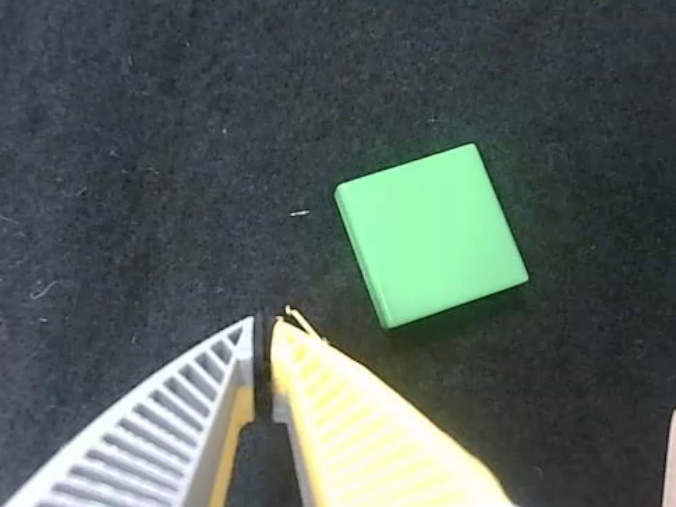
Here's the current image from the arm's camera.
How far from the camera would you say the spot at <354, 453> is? 9.5 centimetres
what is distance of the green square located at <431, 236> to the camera 14.7 centimetres
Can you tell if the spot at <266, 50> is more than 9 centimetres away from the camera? yes
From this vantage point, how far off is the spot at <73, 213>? 14.6 centimetres
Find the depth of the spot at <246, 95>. 15.5 centimetres
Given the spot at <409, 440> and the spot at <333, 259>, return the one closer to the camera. the spot at <409, 440>
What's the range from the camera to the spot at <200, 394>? 10.6 centimetres
